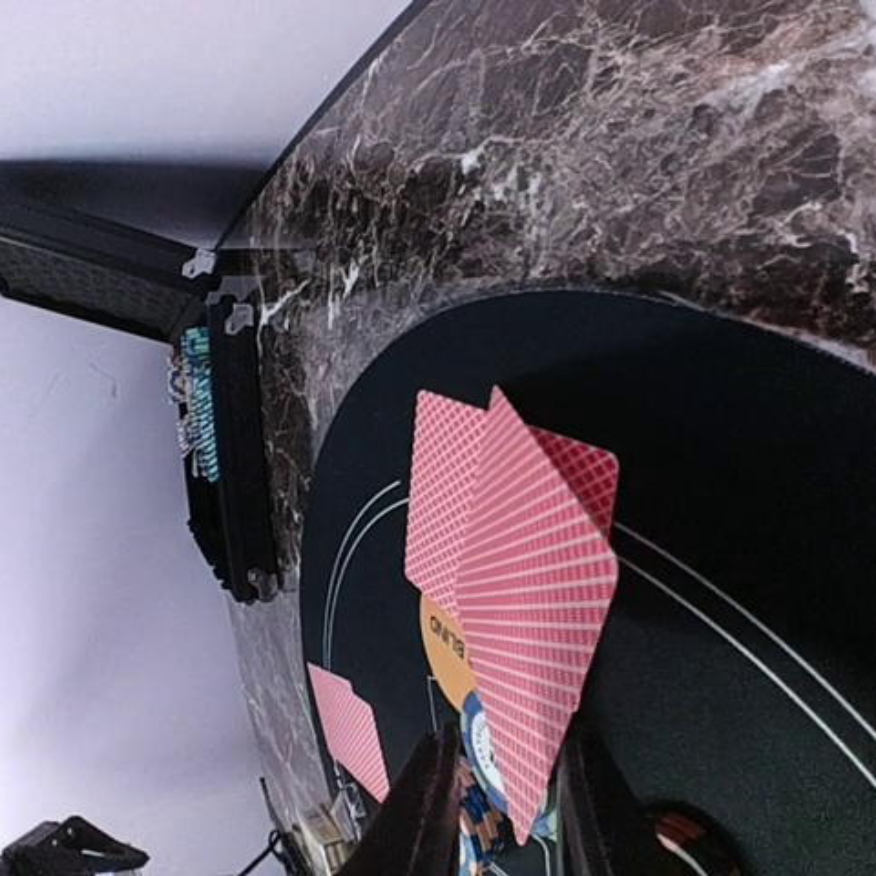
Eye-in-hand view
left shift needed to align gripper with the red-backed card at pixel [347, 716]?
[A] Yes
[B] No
A
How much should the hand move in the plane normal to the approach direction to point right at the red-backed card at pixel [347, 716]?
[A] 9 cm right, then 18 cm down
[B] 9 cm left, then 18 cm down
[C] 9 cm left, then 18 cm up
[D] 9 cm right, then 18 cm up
B
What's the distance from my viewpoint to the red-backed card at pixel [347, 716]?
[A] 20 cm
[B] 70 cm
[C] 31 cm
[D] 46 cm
C
